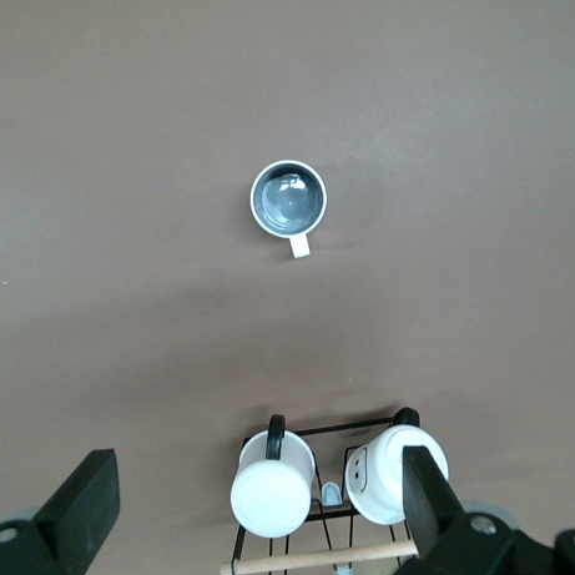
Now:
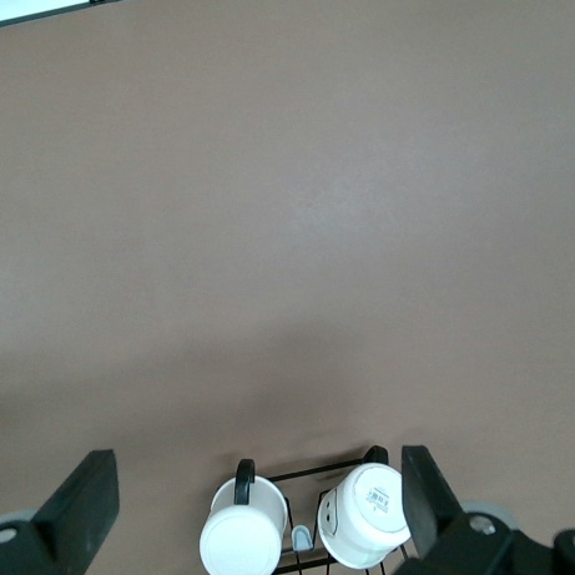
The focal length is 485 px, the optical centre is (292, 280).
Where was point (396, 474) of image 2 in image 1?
[427, 437]
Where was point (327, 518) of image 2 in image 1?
[356, 475]
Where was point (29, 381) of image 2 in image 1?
[60, 327]
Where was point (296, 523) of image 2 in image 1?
[324, 477]
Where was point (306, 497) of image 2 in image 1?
[332, 450]
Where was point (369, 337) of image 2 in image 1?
[405, 298]
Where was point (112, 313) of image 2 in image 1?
[144, 263]
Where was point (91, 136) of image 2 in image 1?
[123, 75]
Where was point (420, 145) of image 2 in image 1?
[474, 96]
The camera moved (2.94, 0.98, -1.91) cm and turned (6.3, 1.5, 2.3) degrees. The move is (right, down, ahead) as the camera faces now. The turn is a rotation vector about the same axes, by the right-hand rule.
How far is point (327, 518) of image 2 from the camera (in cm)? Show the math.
Match in image 1: (356, 475)
Lens distortion: small
Corrected for the turn = (356, 475) rotated by (-6.3, -1.5, -2.3) degrees = (355, 537)
Shift in x = 355 − 327 = 28 px
Pixels from centre = 355 − 292 = 63 px
Depth = (focal length × move right − pixels from centre × move ahead) ÷ shift = (485 × 2.94 − 63 × (-1.91)) ÷ 28 = (1425.9 − (-120.33)) ÷ 28 = 1546.23 ÷ 28 = 55.2 cm
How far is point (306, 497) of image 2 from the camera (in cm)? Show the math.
Match in image 1: (332, 450)
Lens distortion: small
Corrected for the turn = (332, 450) rotated by (-6.3, -1.5, -2.3) degrees = (329, 510)
Shift in x = 329 − 306 = 23 px
Pixels from centre = 329 − 292 = 37 px
Depth = (focal length × move right − pixels from centre × move ahead) ÷ shift = (485 × 2.94 − 37 × (-1.91)) ÷ 23 = (1425.9 − (-70.67)) ÷ 23 = 1496.57 ÷ 23 = 65.1 cm
